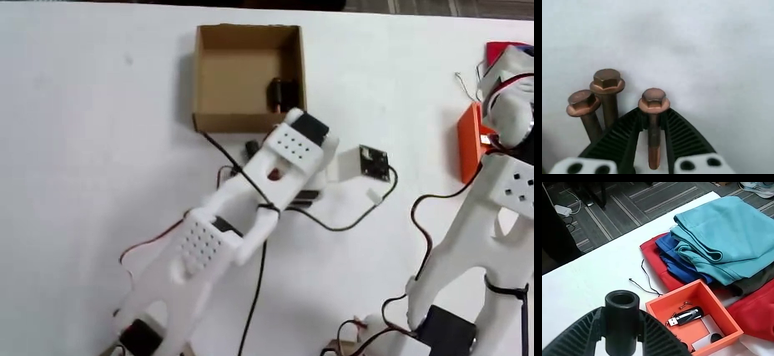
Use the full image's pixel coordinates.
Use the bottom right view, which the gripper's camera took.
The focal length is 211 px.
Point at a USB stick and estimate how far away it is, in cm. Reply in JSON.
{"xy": [684, 315], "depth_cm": 34.2}
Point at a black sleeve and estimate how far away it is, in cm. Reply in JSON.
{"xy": [622, 334], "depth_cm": 13.0}
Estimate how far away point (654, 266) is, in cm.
40.1
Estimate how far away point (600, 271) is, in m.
0.435
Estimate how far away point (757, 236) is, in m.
0.355
